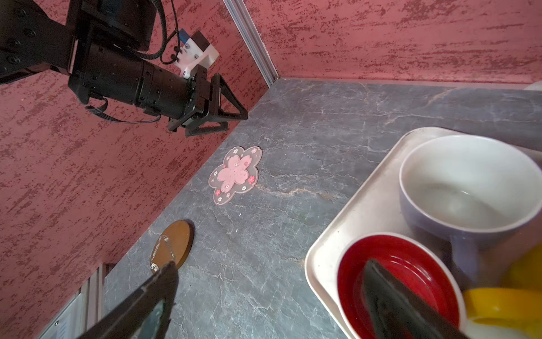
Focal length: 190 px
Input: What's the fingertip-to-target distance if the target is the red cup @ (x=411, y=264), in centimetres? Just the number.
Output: 15.2
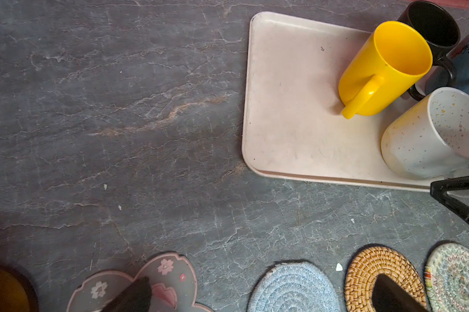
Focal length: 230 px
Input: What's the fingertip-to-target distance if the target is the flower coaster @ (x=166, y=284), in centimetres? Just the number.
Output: 18.8
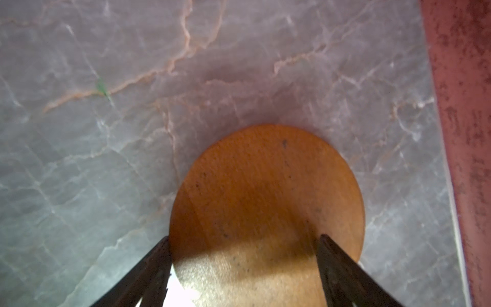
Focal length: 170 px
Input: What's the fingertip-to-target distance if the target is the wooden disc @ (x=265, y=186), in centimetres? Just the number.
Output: 3.5
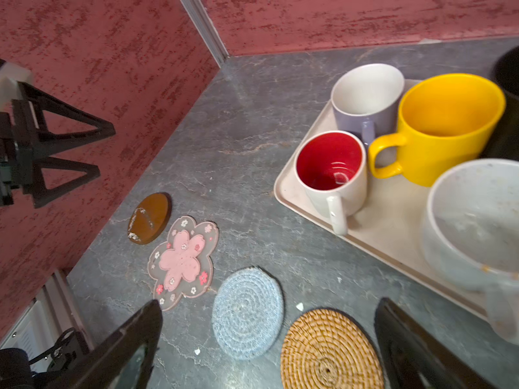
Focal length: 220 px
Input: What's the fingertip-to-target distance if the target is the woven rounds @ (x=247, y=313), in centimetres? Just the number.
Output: 23.1
